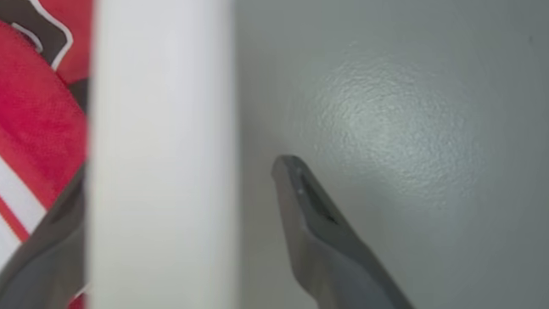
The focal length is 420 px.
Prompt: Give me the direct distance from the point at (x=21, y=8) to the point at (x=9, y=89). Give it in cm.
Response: approximately 3.5cm

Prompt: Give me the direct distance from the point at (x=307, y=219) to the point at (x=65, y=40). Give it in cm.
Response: approximately 11.7cm

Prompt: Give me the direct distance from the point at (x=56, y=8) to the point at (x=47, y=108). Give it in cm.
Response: approximately 4.2cm

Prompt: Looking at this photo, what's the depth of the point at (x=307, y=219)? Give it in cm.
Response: approximately 9.1cm

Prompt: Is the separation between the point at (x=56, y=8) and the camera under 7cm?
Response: no

